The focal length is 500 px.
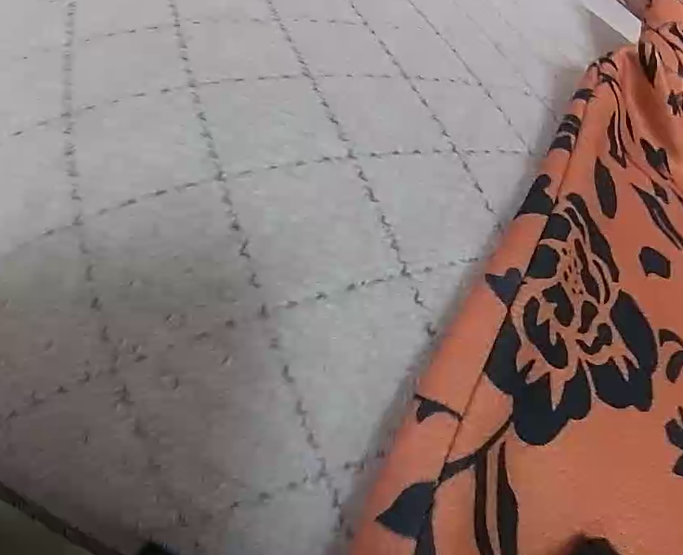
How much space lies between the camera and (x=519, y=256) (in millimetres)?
125

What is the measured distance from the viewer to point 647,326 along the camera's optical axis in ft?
0.45

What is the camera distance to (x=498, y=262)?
123 mm

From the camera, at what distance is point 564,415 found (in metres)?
0.11

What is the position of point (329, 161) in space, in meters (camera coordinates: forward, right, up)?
(0.135, -0.003, 0.032)

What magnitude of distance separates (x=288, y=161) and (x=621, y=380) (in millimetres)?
107

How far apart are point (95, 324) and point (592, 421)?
4.62 inches

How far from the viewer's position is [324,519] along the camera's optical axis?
86 mm

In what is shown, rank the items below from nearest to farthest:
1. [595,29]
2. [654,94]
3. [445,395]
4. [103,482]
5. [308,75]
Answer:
[103,482] → [445,395] → [308,75] → [654,94] → [595,29]

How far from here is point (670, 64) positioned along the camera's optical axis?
0.717ft

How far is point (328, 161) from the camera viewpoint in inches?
5.29

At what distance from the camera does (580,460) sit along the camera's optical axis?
10.5cm

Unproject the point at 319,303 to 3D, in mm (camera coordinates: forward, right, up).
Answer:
(109, -5, -6)

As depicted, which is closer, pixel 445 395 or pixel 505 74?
pixel 445 395

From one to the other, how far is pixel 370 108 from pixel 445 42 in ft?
0.26

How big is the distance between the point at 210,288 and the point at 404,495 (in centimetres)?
5.7

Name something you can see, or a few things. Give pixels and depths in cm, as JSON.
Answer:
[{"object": "orange floral garment", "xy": [662, 365], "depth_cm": 13.2}, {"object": "quilted beige mattress", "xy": [146, 186], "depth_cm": 11.3}]

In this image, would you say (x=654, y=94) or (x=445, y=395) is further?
(x=654, y=94)
